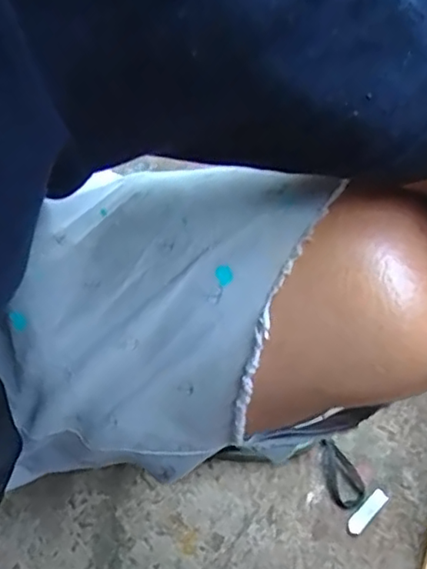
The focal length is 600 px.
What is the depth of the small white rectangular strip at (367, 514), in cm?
52.1
